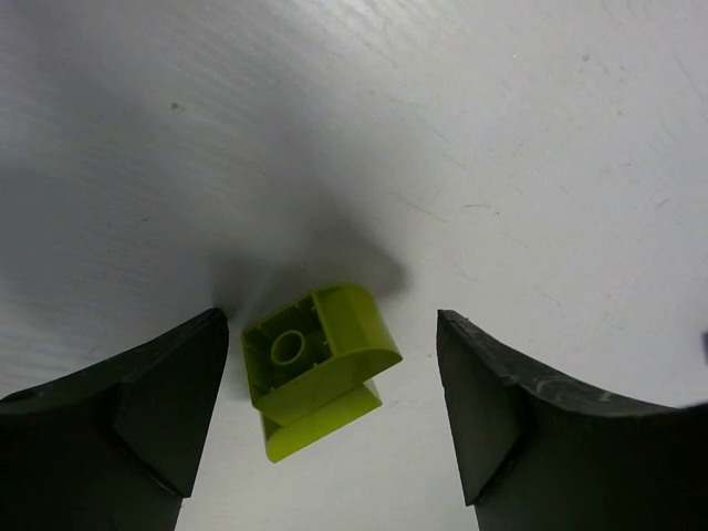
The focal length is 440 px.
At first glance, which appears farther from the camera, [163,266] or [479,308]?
[479,308]

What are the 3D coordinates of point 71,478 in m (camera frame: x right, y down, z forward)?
(-0.043, 0.032, 0.067)

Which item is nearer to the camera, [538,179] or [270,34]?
[270,34]

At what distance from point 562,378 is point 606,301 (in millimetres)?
162

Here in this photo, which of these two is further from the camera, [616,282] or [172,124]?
[616,282]

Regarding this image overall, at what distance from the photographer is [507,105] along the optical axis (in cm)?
13.0

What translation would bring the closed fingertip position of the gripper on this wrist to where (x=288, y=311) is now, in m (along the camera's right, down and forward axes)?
(-0.015, -0.002, 0.006)

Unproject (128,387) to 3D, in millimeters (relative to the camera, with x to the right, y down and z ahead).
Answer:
(-42, 23, 83)

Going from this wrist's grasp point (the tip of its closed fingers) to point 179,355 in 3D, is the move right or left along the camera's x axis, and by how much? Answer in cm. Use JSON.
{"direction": "left", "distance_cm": 3.6}

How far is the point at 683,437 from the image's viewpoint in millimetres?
44

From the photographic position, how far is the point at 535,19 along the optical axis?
116 mm

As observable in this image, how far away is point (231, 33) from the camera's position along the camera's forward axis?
97 millimetres

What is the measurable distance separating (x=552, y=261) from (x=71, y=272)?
179mm

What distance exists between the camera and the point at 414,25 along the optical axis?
10.8 centimetres

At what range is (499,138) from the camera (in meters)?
0.137

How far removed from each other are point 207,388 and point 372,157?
0.278ft

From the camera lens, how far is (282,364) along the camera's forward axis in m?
0.144

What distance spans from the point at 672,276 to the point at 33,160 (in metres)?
0.275

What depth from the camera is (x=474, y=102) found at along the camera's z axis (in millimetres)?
126

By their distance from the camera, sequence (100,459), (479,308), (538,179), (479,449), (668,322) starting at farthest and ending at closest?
(668,322) → (479,308) → (538,179) → (479,449) → (100,459)

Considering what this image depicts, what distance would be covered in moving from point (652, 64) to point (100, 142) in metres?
0.164

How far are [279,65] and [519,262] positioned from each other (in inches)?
4.91

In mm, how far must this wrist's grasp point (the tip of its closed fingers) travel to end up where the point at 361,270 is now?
21

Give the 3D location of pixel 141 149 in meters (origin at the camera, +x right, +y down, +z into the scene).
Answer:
(-0.051, -0.030, 0.108)

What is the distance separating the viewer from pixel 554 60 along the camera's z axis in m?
0.125

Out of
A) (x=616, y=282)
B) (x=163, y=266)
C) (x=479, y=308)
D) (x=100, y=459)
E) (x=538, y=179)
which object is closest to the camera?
(x=100, y=459)

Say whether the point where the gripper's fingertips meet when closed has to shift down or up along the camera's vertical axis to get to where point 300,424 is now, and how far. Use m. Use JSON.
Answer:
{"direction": "down", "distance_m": 0.038}
